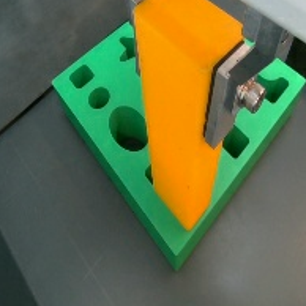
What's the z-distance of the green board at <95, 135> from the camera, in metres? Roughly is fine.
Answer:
0.28 metres or so.
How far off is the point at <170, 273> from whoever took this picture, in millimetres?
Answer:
262 millimetres from the camera.
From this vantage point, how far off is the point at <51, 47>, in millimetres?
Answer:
Maybe 377 millimetres.
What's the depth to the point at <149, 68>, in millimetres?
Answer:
It's 144 millimetres away.
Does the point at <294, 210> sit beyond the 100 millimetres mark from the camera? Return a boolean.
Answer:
True
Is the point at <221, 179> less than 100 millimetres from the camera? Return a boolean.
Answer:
False
